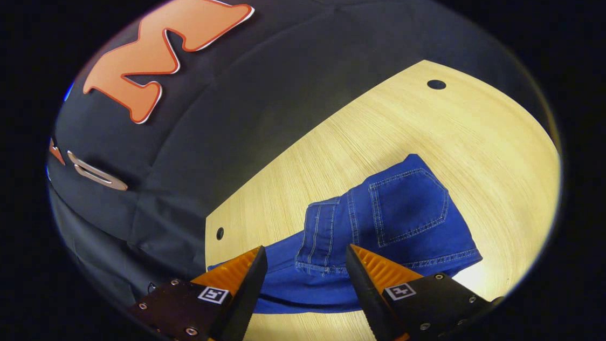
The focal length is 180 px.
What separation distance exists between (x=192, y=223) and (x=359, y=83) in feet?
2.75

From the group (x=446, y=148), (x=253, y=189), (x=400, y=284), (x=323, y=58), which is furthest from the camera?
(x=253, y=189)

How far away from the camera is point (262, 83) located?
312mm

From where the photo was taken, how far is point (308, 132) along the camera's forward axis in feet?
1.62

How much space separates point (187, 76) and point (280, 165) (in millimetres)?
368

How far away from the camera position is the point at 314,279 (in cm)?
23.6

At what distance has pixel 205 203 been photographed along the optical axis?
22.22 inches

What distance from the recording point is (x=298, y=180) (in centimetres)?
42.9

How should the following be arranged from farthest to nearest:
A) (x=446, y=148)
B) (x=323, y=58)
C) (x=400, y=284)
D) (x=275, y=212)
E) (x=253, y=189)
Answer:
(x=253, y=189)
(x=275, y=212)
(x=323, y=58)
(x=446, y=148)
(x=400, y=284)

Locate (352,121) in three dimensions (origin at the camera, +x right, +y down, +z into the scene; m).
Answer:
(0.128, -0.143, 0.414)

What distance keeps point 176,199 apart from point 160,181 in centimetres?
12.2

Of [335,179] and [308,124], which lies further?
[308,124]

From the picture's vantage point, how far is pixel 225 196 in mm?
581

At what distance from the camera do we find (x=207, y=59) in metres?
0.22

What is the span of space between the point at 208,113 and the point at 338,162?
0.32 m

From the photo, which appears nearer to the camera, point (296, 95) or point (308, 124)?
point (296, 95)

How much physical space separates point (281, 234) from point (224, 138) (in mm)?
297

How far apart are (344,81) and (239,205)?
1.708 feet

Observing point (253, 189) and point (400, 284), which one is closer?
point (400, 284)

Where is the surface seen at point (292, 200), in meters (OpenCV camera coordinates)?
(-0.025, 0.083, 0.410)

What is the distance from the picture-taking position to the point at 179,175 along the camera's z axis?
0.41 metres

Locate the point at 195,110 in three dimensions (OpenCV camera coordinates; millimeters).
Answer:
(-227, -149, 296)

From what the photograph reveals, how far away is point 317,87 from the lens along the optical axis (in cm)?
36.3
